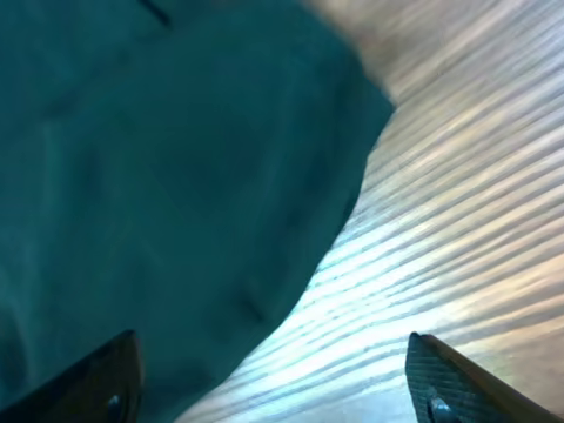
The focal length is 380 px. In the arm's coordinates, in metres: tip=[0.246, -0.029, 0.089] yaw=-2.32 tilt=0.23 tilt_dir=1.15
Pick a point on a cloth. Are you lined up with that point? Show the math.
Cloth: pixel (141, 147)
Spot straight below the gripper: (329, 186)
Gap right in the image ≈ -0.095 m
Gap up in the image ≈ 0.011 m
Image right, in the arm's axes = (cos(yaw), sin(yaw)) = (cos(-2.32), sin(-2.32)) = (-0.681, -0.732)
Image up, in the arm's axes = (-sin(yaw), cos(yaw)) = (0.732, -0.681)
Move = gap right · image right + gap up · image up = -0.095 · (-0.681, -0.732) + 0.011 · (0.732, -0.681) = (0.073, 0.062) m
Goal = tip + move = (0.246, -0.029) + (0.073, 0.062) = (0.319, 0.033) m
Distance to move = √(0.073² + 0.062²) = 0.096 m
Lined up (within 0.02 m)? 0.096 ≥ 0.02, so no
